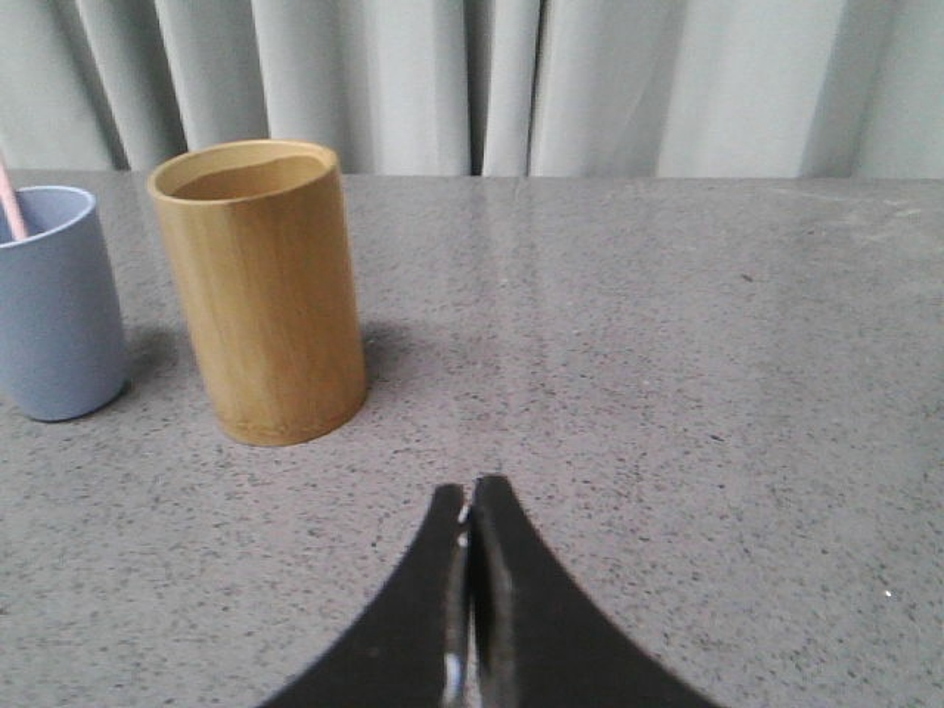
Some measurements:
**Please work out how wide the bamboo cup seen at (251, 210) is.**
about 7.5cm

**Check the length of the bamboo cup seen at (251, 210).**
about 14.7cm

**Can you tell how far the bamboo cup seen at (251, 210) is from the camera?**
about 29.1cm

